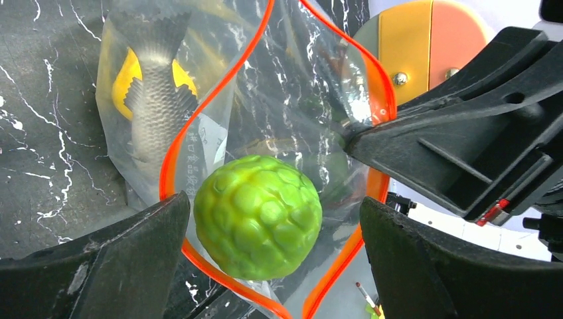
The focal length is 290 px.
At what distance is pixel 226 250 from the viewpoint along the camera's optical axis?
0.126 meters

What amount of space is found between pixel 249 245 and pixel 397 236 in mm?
58

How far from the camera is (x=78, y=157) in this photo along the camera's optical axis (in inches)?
10.53

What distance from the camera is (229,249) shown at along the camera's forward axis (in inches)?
4.92

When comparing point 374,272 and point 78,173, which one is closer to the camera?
point 374,272

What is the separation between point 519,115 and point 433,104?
0.132ft

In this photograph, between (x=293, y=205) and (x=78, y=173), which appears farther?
(x=78, y=173)

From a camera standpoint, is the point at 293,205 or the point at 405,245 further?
the point at 293,205

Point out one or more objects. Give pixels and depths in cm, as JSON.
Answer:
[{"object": "grey scaled fish", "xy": [156, 100], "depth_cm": 23.1}, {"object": "bumpy green fruit", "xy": [257, 215], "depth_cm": 11.8}]

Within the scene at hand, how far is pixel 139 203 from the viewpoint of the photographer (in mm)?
313

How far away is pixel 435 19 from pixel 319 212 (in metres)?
0.423

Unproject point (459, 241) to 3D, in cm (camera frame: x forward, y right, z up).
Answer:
(8.5, 5.5, -2.4)

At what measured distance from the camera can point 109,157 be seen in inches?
11.30

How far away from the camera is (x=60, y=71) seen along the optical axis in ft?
0.824

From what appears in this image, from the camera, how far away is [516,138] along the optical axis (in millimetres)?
146

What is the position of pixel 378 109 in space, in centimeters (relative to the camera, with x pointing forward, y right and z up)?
(13.9, 5.0, 2.6)

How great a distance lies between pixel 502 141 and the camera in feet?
0.492
